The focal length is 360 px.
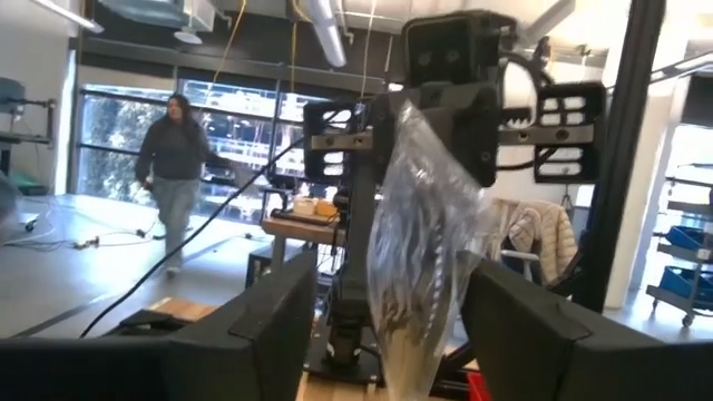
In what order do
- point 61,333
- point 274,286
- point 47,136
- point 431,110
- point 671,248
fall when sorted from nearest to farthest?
point 274,286
point 431,110
point 61,333
point 671,248
point 47,136

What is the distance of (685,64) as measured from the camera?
335.8 cm

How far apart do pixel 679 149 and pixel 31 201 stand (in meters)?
7.319

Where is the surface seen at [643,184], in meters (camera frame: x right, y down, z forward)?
(2.844, -0.197, 3.572)

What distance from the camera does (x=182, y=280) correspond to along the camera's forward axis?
3.037m

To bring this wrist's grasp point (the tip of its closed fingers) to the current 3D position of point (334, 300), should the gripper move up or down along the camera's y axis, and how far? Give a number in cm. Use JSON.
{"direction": "down", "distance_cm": 12.8}

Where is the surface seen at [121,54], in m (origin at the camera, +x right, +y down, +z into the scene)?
(-3.032, -1.920, 4.572)

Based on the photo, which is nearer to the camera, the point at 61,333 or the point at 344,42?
the point at 61,333

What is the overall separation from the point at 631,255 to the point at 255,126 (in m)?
4.426

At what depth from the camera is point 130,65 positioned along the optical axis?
15.032 ft

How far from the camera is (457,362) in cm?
57.4

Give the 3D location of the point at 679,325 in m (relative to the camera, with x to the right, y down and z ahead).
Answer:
(3.177, 1.209, 3.547)

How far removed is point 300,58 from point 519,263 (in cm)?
347.2

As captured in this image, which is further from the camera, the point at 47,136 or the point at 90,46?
the point at 90,46

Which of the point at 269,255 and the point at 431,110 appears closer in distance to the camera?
the point at 431,110

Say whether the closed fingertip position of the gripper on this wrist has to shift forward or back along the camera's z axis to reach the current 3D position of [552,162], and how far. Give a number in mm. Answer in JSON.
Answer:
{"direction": "forward", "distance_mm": 102}

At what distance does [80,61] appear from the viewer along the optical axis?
4603 millimetres

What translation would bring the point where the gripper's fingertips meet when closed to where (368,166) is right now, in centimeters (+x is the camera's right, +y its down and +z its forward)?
(-0.4, -4.5, 14.1)

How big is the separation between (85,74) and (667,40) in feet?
21.764

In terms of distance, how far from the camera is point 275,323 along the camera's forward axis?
65 millimetres

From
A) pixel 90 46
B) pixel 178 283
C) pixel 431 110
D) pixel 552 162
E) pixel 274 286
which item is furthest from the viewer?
pixel 90 46

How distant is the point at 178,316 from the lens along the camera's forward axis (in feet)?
2.237

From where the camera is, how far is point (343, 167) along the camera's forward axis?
0.265 meters

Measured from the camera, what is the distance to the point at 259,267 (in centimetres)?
248.0

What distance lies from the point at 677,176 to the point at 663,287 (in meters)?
1.166

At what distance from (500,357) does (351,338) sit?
52.8 cm

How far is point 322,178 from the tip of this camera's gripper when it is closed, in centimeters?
16.2
